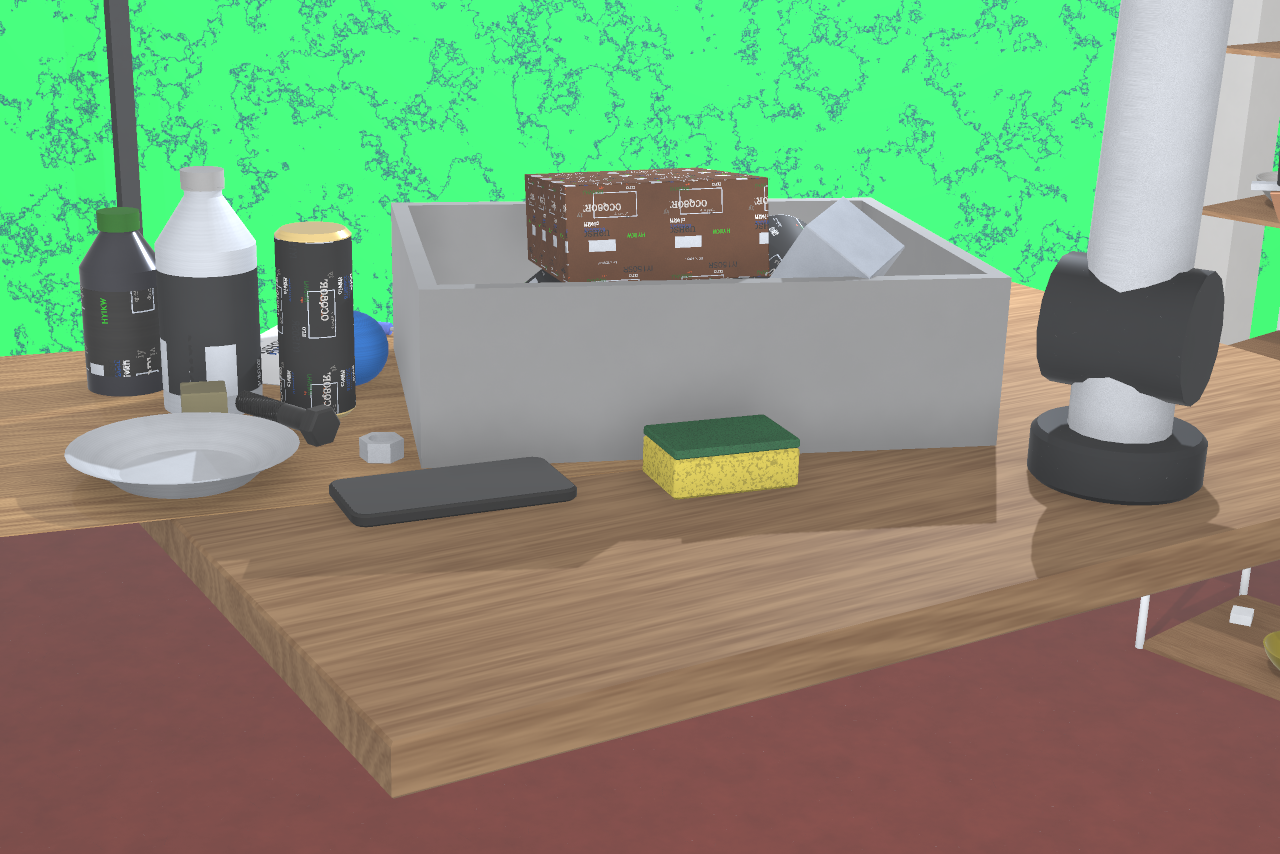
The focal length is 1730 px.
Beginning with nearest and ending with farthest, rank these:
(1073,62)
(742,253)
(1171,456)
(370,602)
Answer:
(370,602), (1171,456), (742,253), (1073,62)

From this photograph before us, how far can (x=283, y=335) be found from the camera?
3.977ft

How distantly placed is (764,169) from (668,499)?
2477 millimetres

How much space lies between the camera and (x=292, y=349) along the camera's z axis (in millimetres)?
1210

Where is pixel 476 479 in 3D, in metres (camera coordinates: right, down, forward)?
(-0.103, 0.033, 1.094)

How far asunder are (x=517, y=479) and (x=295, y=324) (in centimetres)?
22.0

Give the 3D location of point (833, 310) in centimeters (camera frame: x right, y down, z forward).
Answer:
(12.9, -7.8, 115.8)

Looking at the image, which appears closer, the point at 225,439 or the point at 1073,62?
the point at 225,439

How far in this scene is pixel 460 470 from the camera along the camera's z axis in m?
1.109

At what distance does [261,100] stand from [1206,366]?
8.900ft

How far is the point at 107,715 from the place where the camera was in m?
2.350

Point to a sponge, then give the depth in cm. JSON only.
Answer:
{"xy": [720, 456], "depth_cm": 109.5}

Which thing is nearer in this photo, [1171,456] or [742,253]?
[1171,456]

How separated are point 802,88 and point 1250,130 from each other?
852 mm

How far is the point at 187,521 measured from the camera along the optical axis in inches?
40.81

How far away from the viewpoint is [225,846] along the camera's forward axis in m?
2.046

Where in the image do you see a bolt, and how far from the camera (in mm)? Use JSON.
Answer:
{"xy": [300, 419], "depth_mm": 1178}

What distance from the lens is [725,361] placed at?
1.155 meters

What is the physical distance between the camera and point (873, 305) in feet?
3.815
